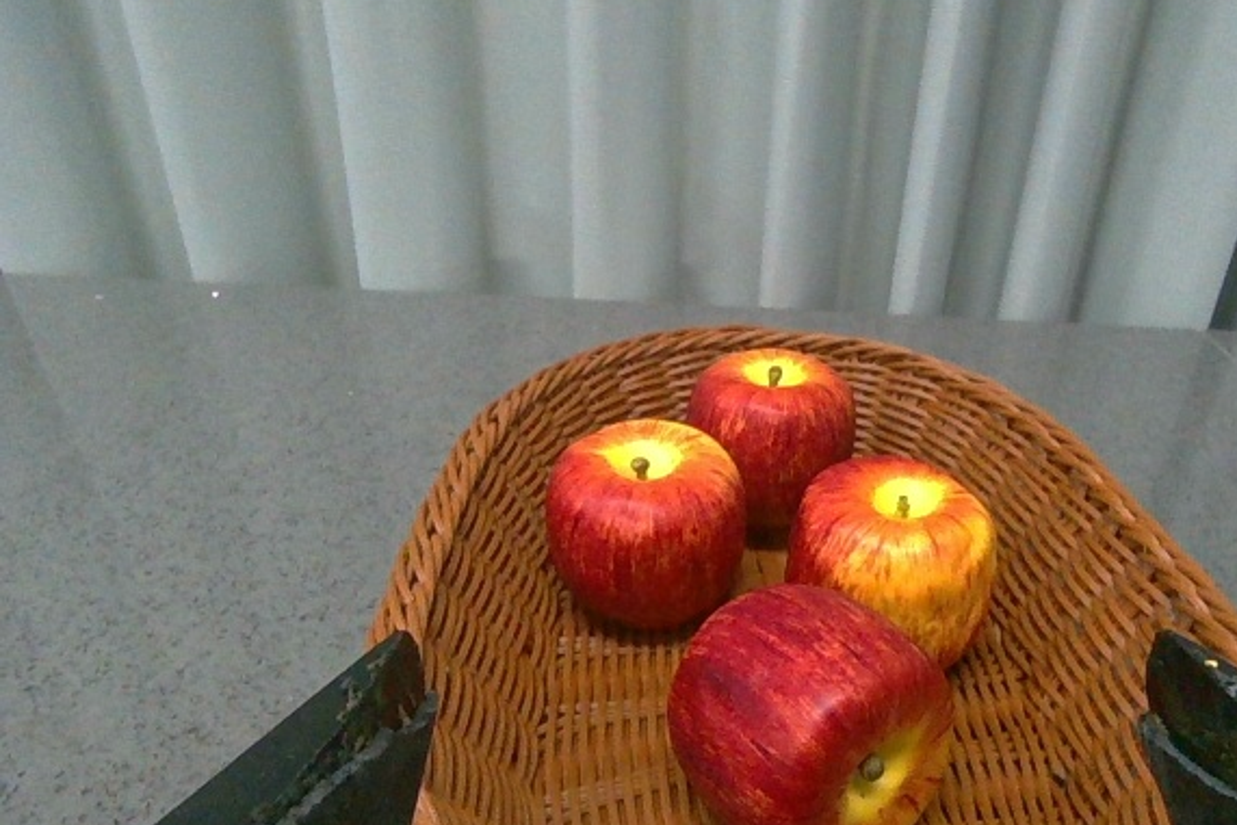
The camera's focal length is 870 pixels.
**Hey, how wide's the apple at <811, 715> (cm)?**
About 7.6 cm

